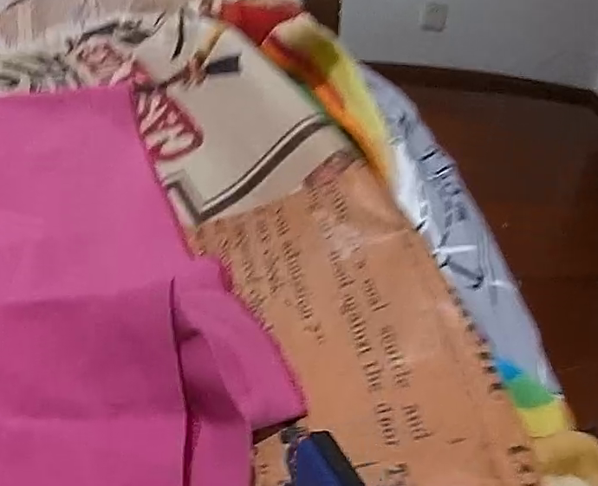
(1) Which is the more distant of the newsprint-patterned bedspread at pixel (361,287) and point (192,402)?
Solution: The newsprint-patterned bedspread at pixel (361,287).
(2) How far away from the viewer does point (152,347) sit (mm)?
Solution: About 171 mm.
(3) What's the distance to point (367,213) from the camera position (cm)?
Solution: About 28.1 cm.
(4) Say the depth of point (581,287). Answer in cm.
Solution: About 119.7 cm.
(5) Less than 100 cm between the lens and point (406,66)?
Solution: Nope.
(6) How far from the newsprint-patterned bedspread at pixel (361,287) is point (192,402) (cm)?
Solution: About 11.2 cm.
